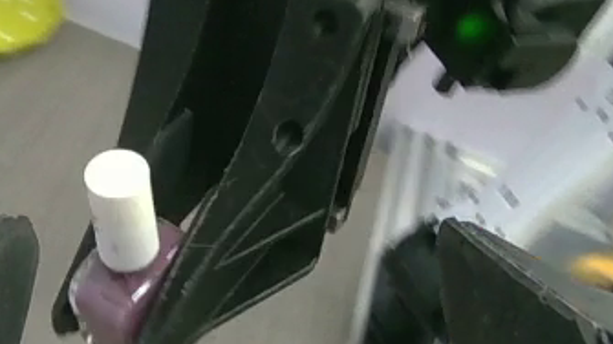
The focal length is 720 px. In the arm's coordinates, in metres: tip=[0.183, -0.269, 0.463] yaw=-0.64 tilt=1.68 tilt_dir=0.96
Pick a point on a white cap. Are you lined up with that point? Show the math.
White cap: pixel (116, 176)
Spot straight below the gripper: below the image
Gap right in the image ≈ -0.026 m
Gap up in the image ≈ 0.023 m
Image right, in the arm's axes = (cos(yaw), sin(yaw)) = (cos(-0.64), sin(-0.64)) = (0.802, -0.597)
Image up, in the arm's axes = (-sin(yaw), cos(yaw)) = (0.597, 0.802)
Move = gap right × image right + gap up × image up = -0.026 × (0.802, -0.597) + 0.023 × (0.597, 0.802) = (-0.007, 0.034) m
New position = tip + move = (0.183, -0.269) + (-0.007, 0.034) = (0.176, -0.235) m
Distance to move = √((-0.007)² + 0.034²) = 0.035 m
Lined up (within 0.02 m)? 0.035 ≥ 0.02, so no
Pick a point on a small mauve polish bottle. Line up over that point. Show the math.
Small mauve polish bottle: pixel (116, 280)
Spot straight below the gripper: below the image
Gap right in the image ≈ -0.020 m
Gap up in the image ≈ 0.019 m
Image right, in the arm's axes = (cos(yaw), sin(yaw)) = (cos(-0.64), sin(-0.64)) = (0.802, -0.597)
Image up, in the arm's axes = (-sin(yaw), cos(yaw)) = (0.597, 0.802)
Move = gap right × image right + gap up × image up = -0.020 × (0.802, -0.597) + 0.019 × (0.597, 0.802) = (-0.005, 0.027) m
New position = tip + move = (0.183, -0.269) + (-0.005, 0.027) = (0.178, -0.242) m
Distance to move = √((-0.005)² + 0.027²) = 0.027 m
Lined up to begin with (within 0.02 m)? 0.027 ≥ 0.02, so no
